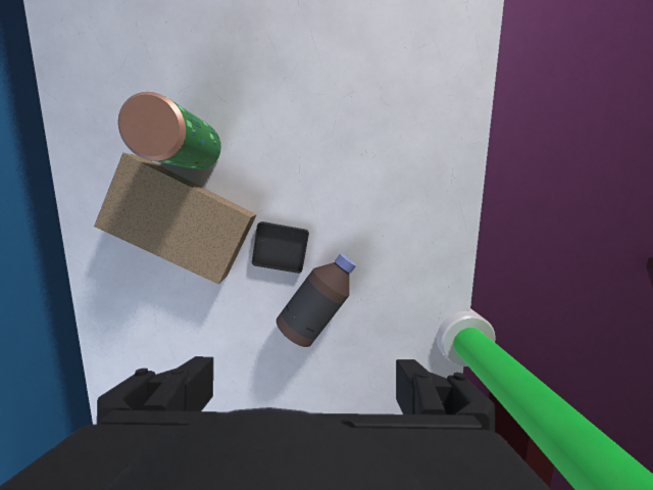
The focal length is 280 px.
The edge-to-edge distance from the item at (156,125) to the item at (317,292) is 20.4 centimeters.
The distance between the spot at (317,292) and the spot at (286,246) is 9.3 centimeters.
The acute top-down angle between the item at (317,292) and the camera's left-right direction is 54°.
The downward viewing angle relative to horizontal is 79°.
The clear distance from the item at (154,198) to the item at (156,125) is 1.7 centimeters.
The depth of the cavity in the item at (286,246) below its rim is 1.0 centimeters.
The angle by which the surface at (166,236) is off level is 0°.
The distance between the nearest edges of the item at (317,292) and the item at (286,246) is 1.3 centimeters.
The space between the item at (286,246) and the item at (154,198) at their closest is 0.8 centimeters.
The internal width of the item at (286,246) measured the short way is 6.4 centimeters.
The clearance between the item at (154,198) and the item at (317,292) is 9.6 centimeters.
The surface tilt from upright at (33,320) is 0°.
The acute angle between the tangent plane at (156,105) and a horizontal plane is 0°.
